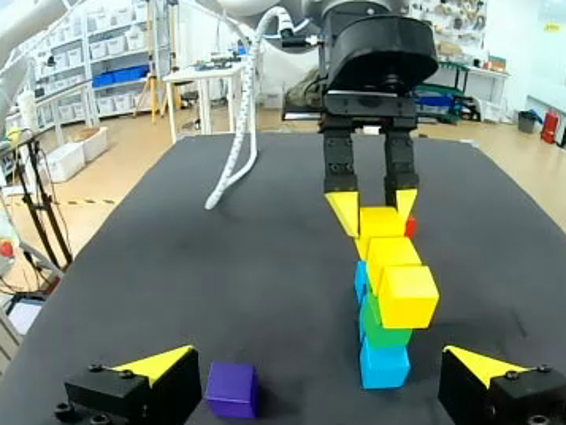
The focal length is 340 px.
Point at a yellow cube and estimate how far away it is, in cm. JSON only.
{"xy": [408, 294], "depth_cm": 19.3}
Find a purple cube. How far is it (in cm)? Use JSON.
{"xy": [232, 392], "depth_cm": 19.1}
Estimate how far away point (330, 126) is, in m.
0.243
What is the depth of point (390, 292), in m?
0.196
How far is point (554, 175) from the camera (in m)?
2.715
